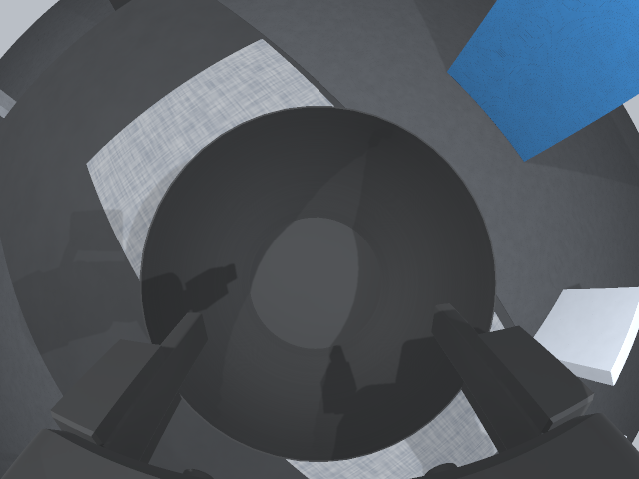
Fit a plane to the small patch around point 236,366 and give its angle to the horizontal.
60 deg
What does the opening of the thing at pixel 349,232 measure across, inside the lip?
23.6 cm
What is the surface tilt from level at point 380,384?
63 deg
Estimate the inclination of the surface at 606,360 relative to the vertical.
0 deg
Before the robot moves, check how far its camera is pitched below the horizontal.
81 deg
